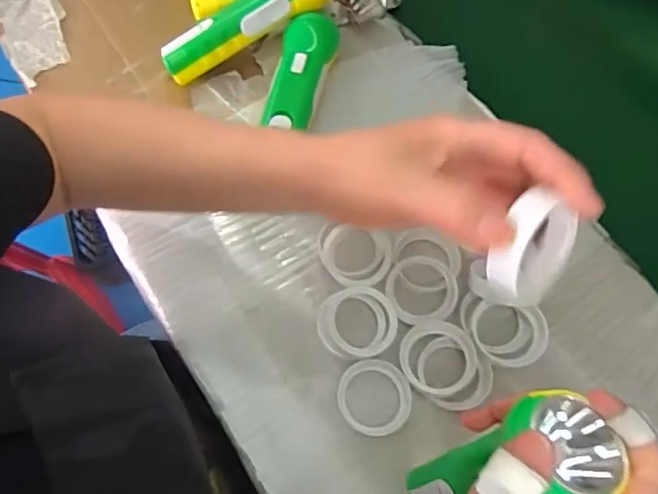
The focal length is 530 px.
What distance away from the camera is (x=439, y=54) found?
20.45 inches

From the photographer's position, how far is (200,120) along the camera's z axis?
1.039 feet

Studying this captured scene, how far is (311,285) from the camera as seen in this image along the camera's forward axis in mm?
431

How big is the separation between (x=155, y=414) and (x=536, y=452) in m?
0.188

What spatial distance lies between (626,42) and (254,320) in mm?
522

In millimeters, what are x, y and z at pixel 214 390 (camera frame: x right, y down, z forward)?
(-88, 109, 400)

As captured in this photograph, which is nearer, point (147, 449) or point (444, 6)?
point (147, 449)

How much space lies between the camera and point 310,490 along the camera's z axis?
0.378 m

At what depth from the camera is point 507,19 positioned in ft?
2.084

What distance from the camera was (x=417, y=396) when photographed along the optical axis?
1.309 ft

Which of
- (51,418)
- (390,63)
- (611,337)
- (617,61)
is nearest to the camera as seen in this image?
(51,418)

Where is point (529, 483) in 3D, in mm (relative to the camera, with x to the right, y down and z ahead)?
(82, 98, 226)

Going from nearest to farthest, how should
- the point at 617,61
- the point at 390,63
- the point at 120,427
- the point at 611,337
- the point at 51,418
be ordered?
the point at 51,418 → the point at 120,427 → the point at 611,337 → the point at 390,63 → the point at 617,61

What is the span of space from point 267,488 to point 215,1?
0.432 meters

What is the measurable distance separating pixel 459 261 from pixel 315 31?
23.9cm

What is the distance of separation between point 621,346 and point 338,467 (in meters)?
0.233

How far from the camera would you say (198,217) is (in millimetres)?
443

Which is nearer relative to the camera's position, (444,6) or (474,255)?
(474,255)

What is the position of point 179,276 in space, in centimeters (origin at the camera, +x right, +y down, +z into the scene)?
(-12.4, 2.4, 42.7)

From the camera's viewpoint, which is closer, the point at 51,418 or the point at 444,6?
the point at 51,418

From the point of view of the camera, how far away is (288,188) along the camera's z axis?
0.970 feet

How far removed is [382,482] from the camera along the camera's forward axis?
0.378 meters

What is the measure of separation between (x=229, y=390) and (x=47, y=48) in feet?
1.264
